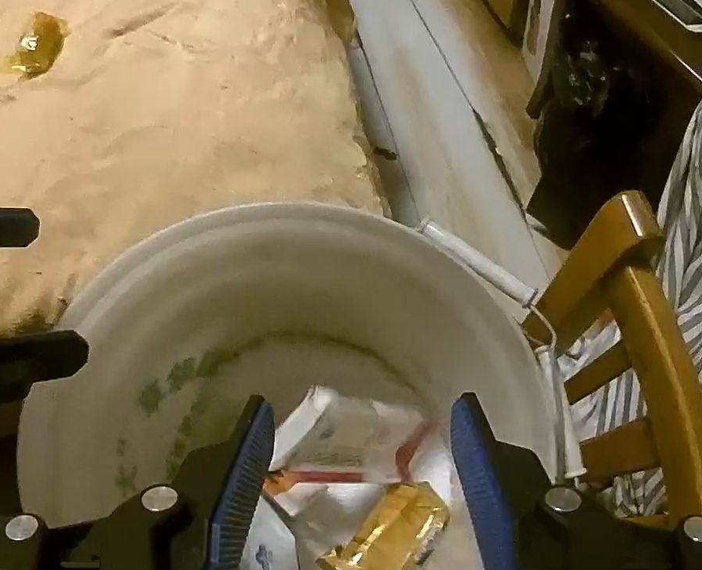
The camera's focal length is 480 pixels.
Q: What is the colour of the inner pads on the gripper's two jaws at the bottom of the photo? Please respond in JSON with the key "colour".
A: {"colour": "blue"}
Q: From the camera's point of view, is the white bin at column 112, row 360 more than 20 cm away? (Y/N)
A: Y
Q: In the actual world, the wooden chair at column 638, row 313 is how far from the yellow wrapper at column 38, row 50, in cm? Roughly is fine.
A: 62 cm
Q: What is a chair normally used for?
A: Sitting on.
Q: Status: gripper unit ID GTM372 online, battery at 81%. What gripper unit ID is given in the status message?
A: The gripper unit ID is GTM372.
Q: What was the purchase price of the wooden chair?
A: The photo cannot tell this.
